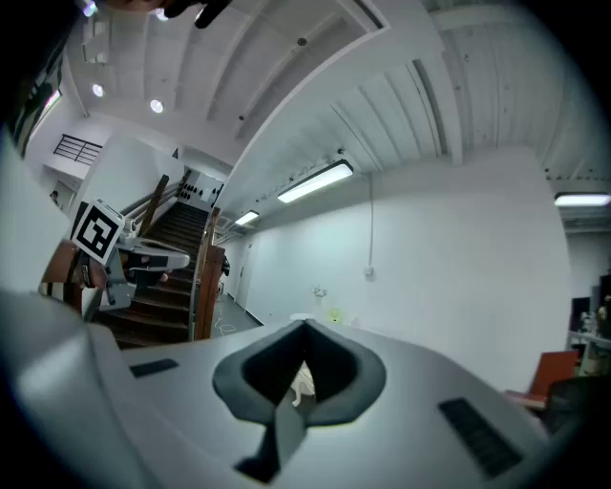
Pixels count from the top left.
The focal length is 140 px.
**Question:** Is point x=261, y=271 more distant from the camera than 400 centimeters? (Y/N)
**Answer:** N

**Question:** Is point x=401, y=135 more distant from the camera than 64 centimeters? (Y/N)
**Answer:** Y

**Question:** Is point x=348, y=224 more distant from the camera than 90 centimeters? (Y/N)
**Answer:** Y

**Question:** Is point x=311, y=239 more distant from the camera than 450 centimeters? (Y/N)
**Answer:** N

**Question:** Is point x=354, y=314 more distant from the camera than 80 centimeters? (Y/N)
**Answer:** Y

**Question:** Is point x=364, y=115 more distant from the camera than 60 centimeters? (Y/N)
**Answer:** Y

